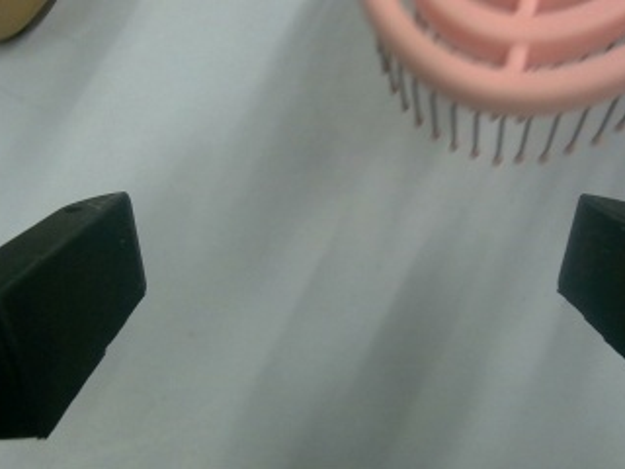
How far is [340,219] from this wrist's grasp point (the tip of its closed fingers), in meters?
0.04

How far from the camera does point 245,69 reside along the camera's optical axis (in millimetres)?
162

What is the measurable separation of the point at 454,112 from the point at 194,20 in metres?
0.11

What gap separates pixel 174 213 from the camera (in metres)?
0.16

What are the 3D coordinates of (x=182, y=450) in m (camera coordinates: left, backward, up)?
(0.044, -0.146, -0.074)

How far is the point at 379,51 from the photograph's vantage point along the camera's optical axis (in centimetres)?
15.7

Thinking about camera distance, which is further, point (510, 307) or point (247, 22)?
point (247, 22)

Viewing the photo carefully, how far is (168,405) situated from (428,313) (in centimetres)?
9.5

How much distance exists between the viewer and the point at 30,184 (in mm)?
166

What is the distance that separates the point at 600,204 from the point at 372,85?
98 millimetres

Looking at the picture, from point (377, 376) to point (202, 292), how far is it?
68mm

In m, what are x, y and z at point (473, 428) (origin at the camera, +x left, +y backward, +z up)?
(-0.053, -0.136, -0.064)

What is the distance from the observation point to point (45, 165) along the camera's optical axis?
0.17m

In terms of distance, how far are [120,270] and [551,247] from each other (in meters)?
0.13

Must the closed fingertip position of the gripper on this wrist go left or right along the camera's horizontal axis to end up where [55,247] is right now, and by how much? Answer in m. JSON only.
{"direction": "left", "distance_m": 0.048}

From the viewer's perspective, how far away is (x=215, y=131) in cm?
16.0

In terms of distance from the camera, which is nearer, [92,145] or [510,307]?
[510,307]

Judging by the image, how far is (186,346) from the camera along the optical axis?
0.15 m

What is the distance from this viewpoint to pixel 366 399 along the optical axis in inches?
5.55

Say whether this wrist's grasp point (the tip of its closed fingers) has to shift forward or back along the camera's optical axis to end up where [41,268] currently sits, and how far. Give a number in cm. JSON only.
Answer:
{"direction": "back", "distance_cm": 4.6}

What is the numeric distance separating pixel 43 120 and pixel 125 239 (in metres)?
0.12

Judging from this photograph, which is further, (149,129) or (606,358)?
(149,129)

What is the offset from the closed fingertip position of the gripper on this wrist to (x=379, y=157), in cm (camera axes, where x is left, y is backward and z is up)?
(-1.5, -4.4, 2.3)

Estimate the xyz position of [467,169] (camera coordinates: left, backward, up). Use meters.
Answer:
(-0.055, -0.148, 0.023)

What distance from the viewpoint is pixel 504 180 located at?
0.15 m
